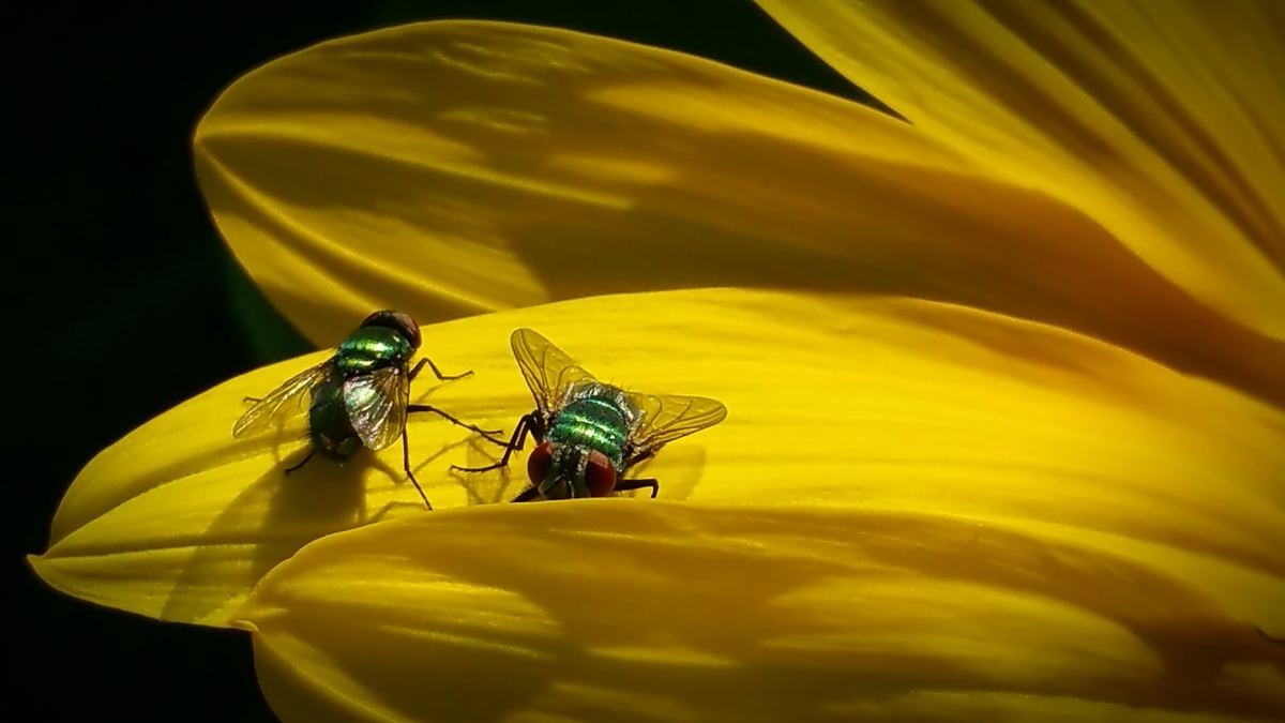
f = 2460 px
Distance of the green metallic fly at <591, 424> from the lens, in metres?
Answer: 0.119 m.
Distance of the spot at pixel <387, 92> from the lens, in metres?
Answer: 0.111 m.
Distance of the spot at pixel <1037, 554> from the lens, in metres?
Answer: 0.097 m.
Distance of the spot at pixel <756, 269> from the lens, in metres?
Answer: 0.110 m.
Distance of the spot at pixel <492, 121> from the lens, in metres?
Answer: 0.111 m.
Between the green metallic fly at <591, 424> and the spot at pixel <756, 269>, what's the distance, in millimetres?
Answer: 14 mm.
